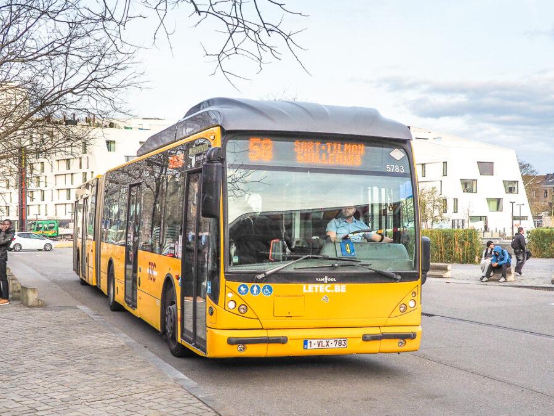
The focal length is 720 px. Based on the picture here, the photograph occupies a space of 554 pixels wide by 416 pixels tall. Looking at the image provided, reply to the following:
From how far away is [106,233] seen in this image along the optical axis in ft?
50.3

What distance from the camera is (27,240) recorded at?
189 feet

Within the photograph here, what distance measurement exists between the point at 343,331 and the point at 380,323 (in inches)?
18.5

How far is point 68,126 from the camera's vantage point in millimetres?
16463

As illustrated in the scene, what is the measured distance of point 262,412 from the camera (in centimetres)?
642

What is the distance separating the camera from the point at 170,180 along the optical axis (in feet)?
32.1

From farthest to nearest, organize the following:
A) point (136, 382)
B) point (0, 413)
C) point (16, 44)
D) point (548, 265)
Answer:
point (548, 265) > point (16, 44) > point (136, 382) > point (0, 413)

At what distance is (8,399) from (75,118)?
9.99m

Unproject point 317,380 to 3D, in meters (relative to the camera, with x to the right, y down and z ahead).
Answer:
(0.45, 1.90, 7.93)

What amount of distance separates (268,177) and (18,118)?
33.8ft

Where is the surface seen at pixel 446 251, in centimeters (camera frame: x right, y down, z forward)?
(829, 214, 3531)

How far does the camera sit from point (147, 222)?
441 inches

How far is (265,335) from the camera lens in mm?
7608

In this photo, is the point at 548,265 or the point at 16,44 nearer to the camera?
the point at 16,44

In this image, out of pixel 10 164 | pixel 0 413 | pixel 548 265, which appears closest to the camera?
pixel 0 413

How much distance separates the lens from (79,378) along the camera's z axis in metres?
7.45

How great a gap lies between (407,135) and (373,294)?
75.4 inches

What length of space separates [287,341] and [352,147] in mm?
2308

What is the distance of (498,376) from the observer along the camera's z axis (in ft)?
26.8

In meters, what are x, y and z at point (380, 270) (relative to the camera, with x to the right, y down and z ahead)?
(1.15, 0.69, 8.03)

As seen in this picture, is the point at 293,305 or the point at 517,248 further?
the point at 517,248

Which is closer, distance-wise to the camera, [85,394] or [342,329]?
[85,394]

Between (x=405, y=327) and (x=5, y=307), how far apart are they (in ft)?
29.9
